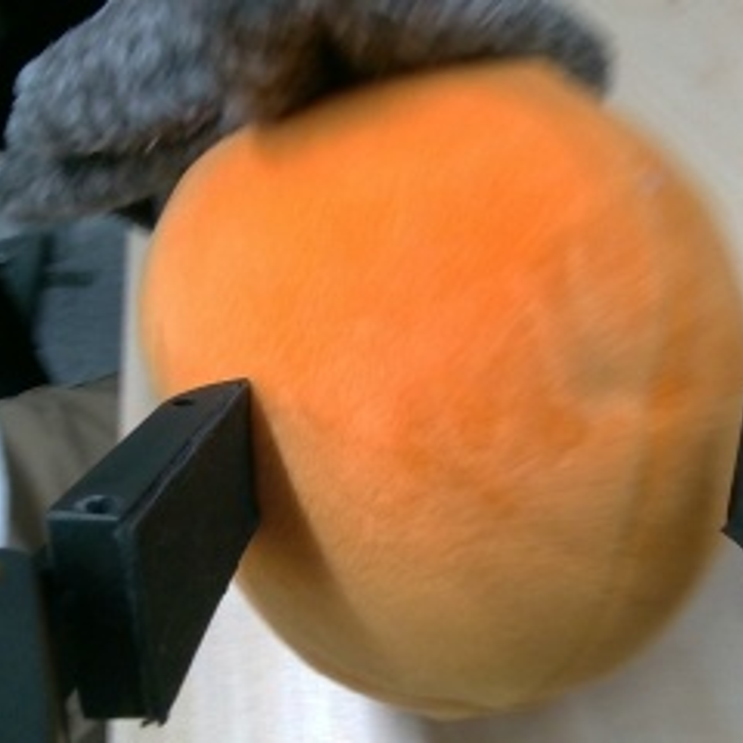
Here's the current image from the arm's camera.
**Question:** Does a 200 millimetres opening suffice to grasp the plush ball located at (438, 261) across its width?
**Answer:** yep

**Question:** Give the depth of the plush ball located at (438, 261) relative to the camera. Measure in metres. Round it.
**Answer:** 0.10 metres

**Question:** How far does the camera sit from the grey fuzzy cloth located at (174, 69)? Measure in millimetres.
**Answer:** 139 millimetres

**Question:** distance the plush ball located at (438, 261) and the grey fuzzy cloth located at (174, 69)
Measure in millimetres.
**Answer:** 80 millimetres

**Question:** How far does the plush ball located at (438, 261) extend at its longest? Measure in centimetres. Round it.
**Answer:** 11 centimetres

